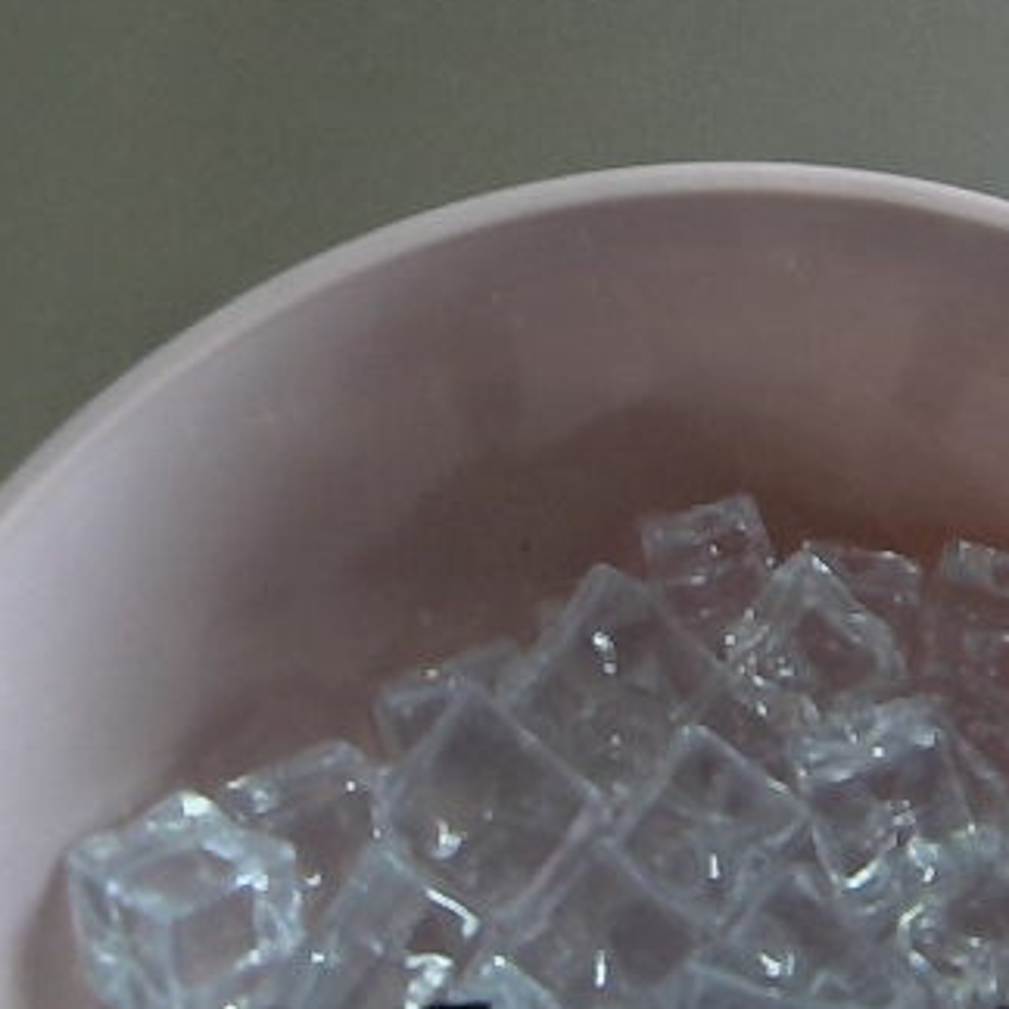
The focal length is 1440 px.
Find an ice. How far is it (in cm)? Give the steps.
Pixel: (185, 901)
Edges: (79, 943), (295, 900)
Apparent size = sqrt((295 - 79)^2 + (943 - 900)^2) = 220 px
Physical size: about 2.8 cm
Depth = focal length * physical size / apparent size = 1440 * 2.8 / 220 = 18.3 cm
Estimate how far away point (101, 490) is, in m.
0.16
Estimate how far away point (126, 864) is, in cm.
18.7
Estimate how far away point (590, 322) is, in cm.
17.4
